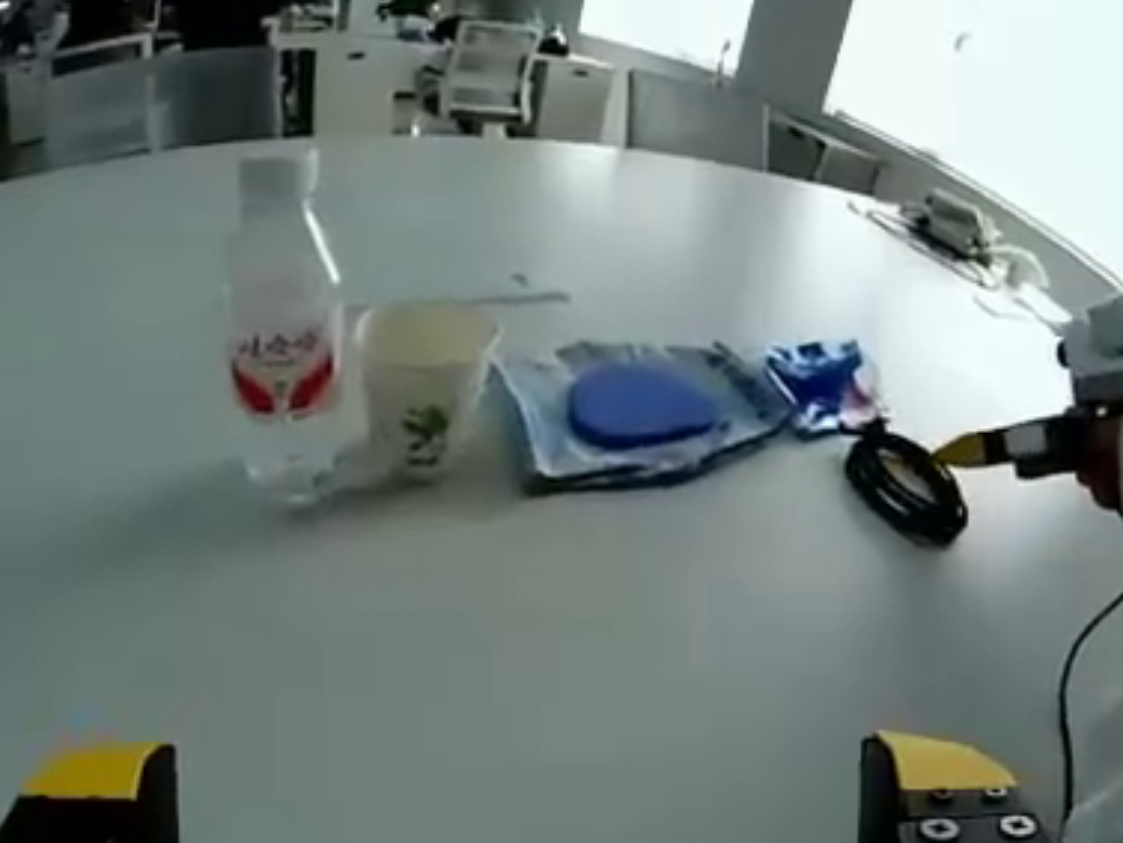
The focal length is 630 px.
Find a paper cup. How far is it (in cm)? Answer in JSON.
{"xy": [430, 397], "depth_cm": 29.6}
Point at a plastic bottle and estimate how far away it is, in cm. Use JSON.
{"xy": [284, 284], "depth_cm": 23.0}
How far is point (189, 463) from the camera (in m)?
0.319
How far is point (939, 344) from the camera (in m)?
0.674
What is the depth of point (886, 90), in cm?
192.7
